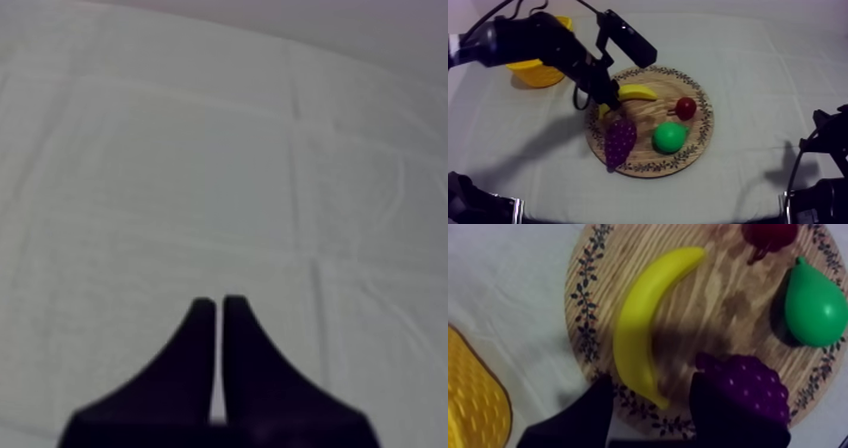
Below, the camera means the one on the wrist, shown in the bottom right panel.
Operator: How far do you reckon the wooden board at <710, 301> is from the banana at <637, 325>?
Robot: 8.1 cm
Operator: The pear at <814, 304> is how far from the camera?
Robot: 16.4 cm
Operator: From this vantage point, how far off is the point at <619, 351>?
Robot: 20.8 cm
